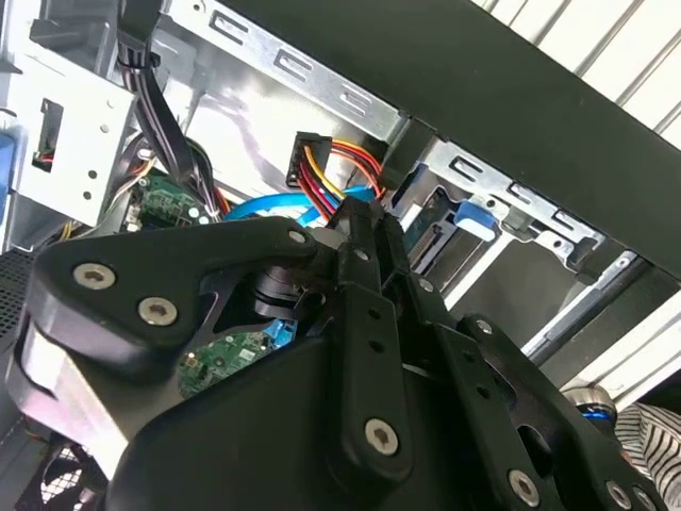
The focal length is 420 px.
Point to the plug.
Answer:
(309,160)

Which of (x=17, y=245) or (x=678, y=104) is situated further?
(x=678, y=104)

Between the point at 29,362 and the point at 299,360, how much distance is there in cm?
4.6

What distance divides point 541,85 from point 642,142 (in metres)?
0.042

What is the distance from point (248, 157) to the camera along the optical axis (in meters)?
0.328

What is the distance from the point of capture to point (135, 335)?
2.51 inches

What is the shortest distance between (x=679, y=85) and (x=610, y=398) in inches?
12.24

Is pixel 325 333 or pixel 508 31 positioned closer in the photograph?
pixel 325 333

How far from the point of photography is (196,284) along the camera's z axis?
80 mm

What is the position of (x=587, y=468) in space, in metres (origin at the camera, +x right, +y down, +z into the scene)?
(0.048, 0.042, 0.081)

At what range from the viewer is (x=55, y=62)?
0.143 metres

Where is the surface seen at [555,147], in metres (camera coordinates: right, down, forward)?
(0.074, -0.036, 0.142)

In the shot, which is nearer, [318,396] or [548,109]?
[318,396]

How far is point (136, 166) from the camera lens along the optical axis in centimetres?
29.1

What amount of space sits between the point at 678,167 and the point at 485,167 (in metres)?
0.066

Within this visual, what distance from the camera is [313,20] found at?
4.94 inches

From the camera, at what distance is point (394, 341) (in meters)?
0.086

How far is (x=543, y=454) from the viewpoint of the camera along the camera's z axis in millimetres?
94
